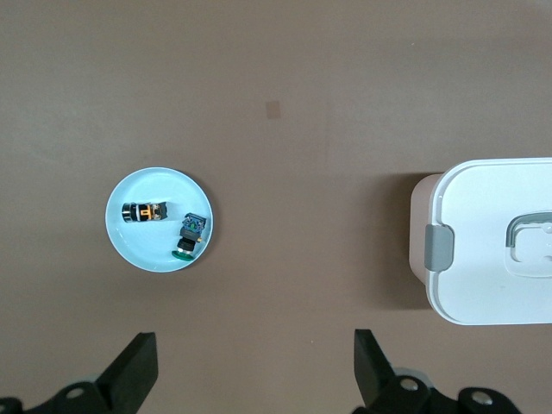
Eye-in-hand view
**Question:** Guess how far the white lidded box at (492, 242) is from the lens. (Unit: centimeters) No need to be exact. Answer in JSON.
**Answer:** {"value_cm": 45}

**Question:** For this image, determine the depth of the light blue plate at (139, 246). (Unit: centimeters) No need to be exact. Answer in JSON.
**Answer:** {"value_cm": 60}

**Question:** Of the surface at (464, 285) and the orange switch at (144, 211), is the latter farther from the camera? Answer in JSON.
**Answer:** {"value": true}

